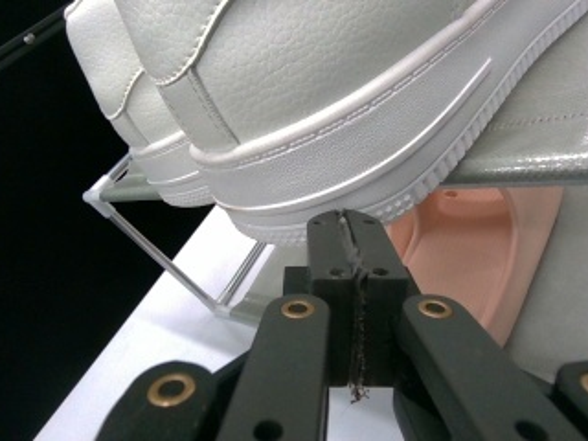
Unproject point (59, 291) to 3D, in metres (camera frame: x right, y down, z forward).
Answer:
(-0.640, 0.194, 1.108)

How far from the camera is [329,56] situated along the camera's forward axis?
0.366 feet

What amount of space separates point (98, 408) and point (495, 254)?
44.9cm

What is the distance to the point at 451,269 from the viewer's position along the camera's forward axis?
0.939 ft

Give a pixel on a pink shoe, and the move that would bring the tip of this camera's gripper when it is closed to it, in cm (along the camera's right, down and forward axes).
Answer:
(469,252), offset (11.7, 1.7, 17.8)

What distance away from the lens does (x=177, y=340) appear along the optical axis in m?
0.464

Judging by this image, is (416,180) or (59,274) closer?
(416,180)

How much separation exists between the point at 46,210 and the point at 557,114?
119.7cm

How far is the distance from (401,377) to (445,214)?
0.944 feet

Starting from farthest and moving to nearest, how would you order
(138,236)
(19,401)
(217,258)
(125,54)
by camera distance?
(19,401) → (217,258) → (138,236) → (125,54)

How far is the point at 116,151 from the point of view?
1166 millimetres

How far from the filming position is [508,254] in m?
0.273

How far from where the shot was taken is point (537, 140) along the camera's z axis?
0.381ft

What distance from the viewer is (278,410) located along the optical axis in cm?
5.1

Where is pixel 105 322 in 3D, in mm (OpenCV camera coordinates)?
(-555, 301, 1193)

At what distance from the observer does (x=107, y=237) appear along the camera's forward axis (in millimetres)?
1175

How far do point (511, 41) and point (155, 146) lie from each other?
0.141 meters

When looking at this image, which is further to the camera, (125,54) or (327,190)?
(125,54)
